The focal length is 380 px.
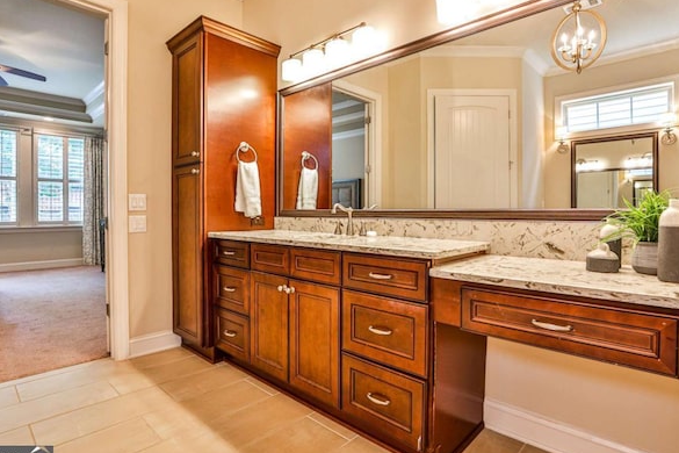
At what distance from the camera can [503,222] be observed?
5.70 ft

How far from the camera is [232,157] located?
2.65 m

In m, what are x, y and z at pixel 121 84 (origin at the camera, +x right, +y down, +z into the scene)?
(-1.47, -0.96, 2.56)

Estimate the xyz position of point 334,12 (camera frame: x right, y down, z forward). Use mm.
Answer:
(-29, -1421, 2477)

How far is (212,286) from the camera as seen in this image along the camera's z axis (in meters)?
2.54

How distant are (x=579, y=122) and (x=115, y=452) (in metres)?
2.38

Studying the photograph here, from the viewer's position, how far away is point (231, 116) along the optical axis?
264 cm

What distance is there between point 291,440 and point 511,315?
43.9 inches

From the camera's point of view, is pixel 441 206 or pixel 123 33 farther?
pixel 123 33

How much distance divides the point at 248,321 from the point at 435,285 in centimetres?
128

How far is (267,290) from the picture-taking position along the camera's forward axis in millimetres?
2097

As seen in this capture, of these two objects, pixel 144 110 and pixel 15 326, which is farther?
pixel 15 326

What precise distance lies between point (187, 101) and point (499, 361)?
2.51m

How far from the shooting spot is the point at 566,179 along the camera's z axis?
1565mm

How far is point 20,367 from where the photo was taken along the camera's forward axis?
2.49 metres

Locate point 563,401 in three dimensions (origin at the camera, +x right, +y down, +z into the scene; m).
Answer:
(0.94, 0.73, 1.55)

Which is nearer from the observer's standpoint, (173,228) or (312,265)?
(312,265)

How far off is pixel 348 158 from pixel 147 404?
1.79m

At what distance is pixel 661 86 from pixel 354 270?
1.36m

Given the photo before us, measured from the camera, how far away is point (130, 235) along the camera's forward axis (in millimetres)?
2641

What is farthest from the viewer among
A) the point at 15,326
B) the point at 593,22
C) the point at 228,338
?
the point at 15,326

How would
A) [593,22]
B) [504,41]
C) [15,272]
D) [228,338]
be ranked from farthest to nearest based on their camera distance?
1. [15,272]
2. [228,338]
3. [504,41]
4. [593,22]

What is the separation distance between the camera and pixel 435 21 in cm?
194
